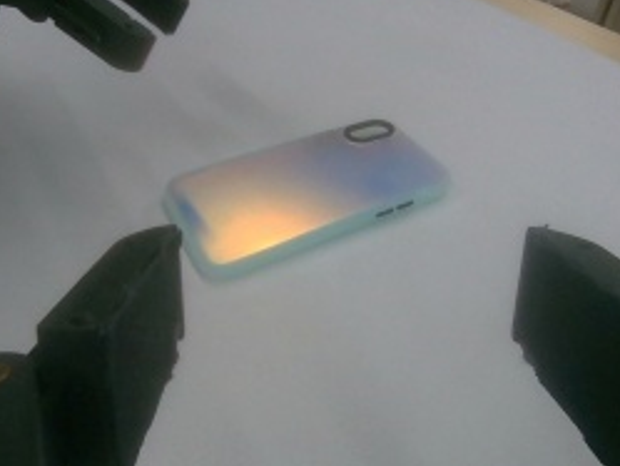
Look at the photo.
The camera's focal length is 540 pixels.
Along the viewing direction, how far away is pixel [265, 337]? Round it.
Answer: The depth is 24 cm.
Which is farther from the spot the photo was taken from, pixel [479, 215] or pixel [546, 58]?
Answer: Pixel [546, 58].
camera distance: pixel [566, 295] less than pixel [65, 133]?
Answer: Yes.
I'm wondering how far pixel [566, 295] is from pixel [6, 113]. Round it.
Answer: I get 38 cm.
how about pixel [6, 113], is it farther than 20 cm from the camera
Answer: Yes.
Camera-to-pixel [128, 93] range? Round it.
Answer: Estimated at 38 cm.
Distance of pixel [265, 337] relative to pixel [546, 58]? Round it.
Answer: approx 34 cm
